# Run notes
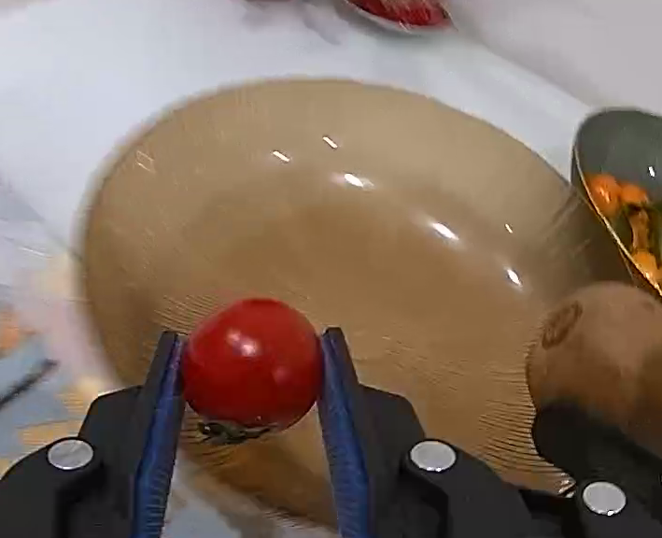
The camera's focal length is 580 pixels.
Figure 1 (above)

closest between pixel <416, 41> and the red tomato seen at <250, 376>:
The red tomato seen at <250, 376>
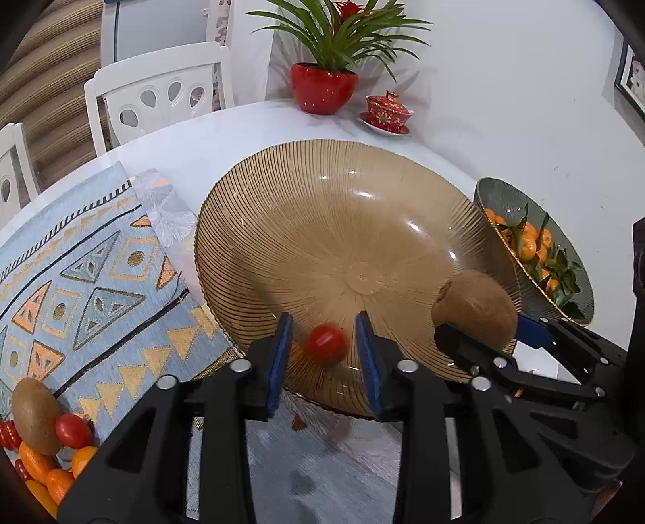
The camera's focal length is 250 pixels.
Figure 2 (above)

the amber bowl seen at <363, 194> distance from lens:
27 centimeters
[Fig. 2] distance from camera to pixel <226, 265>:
17 centimeters
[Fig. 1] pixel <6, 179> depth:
32 centimeters
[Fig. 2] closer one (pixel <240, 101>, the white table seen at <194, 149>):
The white table seen at <194, 149>
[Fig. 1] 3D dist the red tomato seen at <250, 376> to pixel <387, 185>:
26 centimeters
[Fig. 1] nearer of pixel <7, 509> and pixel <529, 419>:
Pixel <7, 509>
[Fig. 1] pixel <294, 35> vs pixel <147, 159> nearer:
Pixel <147, 159>
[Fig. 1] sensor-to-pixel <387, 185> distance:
35 centimeters
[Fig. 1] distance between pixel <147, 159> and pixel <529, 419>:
23 centimeters
